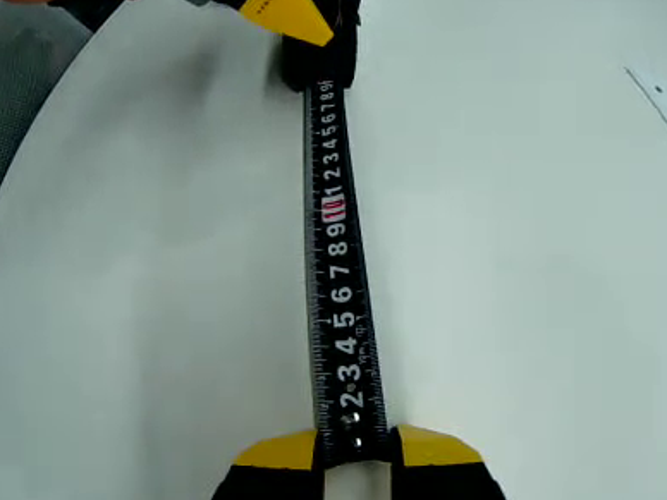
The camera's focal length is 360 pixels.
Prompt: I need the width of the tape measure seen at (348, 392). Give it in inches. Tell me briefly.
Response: The estimated width of the tape measure seen at (348, 392) is 0.9 in.

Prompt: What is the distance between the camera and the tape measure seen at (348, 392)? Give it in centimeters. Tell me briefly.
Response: The estimated depth of the tape measure seen at (348, 392) from the camera is 11.6 cm.

